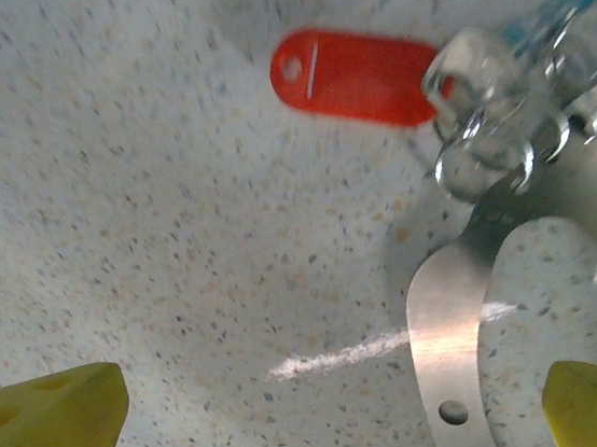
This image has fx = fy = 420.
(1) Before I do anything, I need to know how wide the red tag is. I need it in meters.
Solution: 0.021
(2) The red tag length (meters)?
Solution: 0.041
